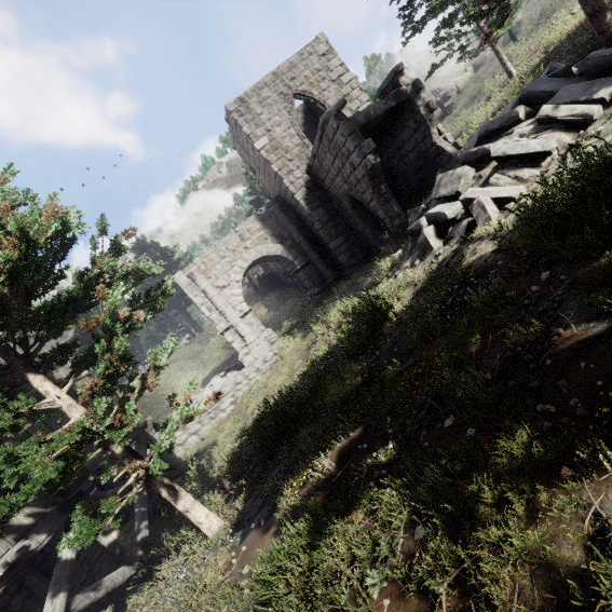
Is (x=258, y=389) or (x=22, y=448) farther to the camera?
(x=258, y=389)

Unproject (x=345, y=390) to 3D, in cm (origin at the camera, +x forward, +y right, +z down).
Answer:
(593, 70, 145)

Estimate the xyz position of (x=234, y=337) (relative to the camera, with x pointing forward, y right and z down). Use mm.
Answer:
(18767, -3804, 1681)

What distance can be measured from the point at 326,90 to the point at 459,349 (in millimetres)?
16673

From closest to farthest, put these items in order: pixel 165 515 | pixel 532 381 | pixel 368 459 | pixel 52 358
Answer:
1. pixel 532 381
2. pixel 368 459
3. pixel 52 358
4. pixel 165 515

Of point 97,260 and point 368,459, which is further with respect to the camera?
point 97,260

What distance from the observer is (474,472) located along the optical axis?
2.74m

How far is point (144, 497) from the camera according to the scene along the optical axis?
10.6 metres

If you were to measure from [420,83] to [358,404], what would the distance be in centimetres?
1207

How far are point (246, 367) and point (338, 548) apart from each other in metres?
15.1

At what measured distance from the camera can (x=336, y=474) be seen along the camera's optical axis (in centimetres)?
433

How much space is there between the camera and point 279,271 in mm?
32605

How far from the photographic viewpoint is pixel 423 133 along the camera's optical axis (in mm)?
13062

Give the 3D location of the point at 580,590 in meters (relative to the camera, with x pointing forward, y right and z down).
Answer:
(1.59, 1.32, 1.37)

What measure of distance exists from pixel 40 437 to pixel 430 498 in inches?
241

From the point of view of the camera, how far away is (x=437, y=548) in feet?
8.40

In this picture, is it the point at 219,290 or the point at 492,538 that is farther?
the point at 219,290

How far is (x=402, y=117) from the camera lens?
13.5 m

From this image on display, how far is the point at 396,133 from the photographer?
47.3ft

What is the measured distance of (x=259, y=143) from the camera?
16444mm

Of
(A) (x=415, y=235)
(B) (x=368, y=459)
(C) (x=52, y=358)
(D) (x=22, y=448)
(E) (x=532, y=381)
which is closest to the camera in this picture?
(E) (x=532, y=381)

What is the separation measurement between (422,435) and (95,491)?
19.4 m

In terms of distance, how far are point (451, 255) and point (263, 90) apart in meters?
14.1
